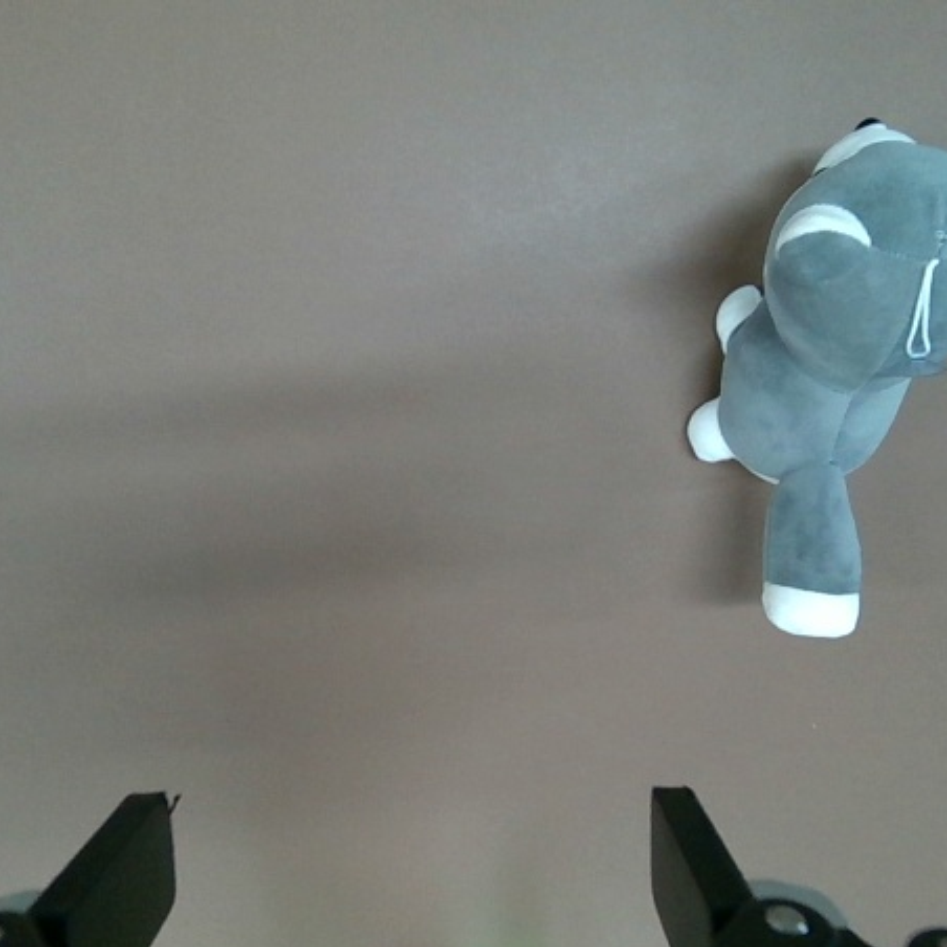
What movement along the gripper's own three axes takes its tips to the toy at (x=901, y=250) in inches?
8.3 inches to the right, 6.0 inches up and 8.6 inches forward
